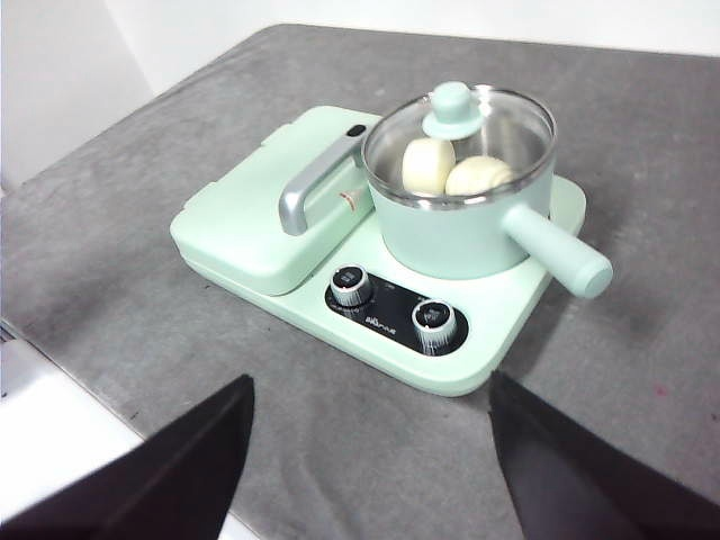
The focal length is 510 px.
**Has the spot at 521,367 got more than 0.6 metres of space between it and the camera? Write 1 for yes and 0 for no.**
0

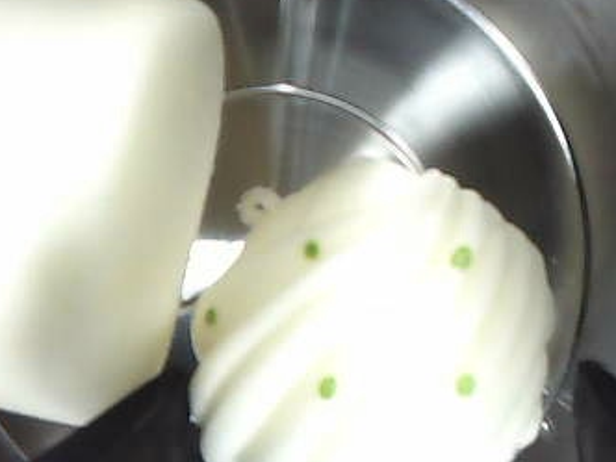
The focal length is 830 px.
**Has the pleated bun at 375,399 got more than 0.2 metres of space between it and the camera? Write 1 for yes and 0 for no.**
0

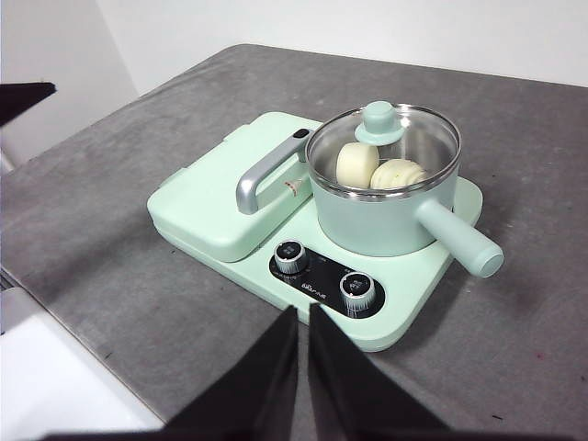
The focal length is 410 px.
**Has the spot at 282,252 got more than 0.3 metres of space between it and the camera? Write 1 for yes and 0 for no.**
1

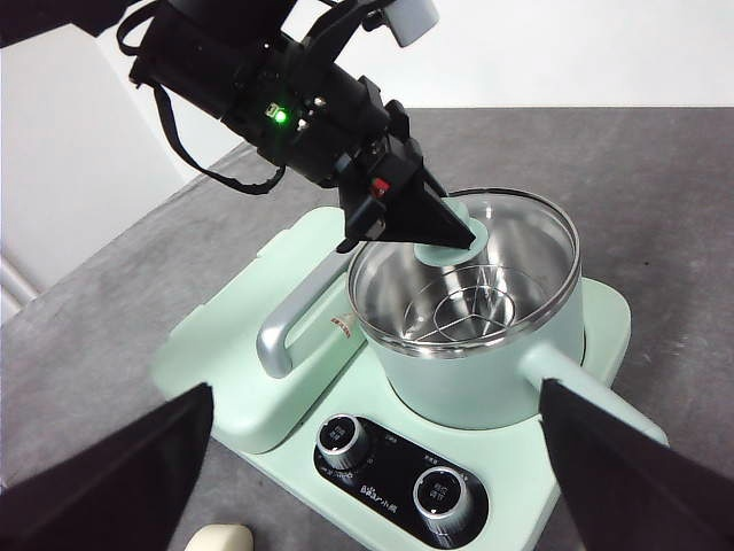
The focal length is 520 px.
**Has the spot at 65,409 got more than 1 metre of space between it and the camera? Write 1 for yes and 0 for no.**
0

